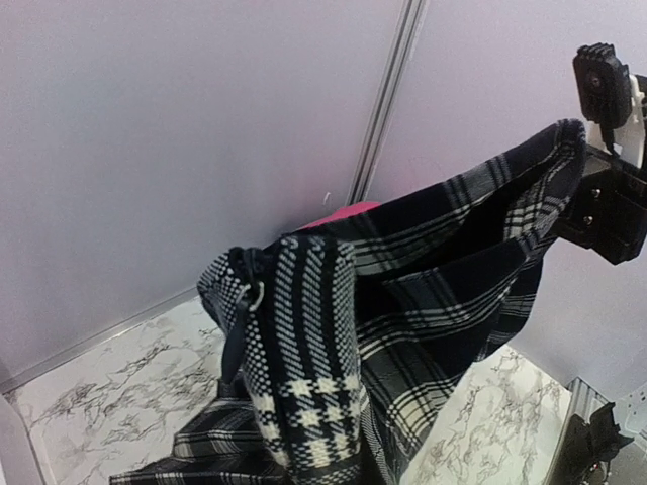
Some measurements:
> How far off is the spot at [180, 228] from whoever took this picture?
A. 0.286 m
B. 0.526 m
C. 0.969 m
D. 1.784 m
B
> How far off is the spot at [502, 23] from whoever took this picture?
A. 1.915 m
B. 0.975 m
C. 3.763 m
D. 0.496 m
D
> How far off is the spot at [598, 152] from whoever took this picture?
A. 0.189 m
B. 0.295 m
A
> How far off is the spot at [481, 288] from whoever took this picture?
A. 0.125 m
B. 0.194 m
A
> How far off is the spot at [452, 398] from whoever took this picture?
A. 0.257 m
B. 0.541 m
B
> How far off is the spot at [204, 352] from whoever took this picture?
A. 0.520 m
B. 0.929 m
A
